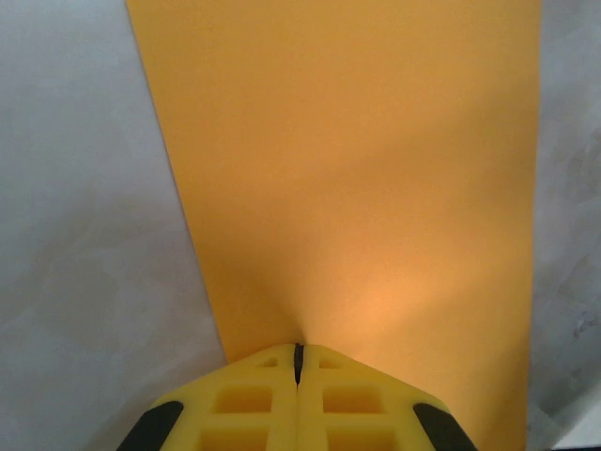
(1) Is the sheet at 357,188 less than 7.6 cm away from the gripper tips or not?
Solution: yes
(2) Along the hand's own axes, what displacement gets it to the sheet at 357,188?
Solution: right by 1.4 cm / up by 4.2 cm / forward by 1.3 cm
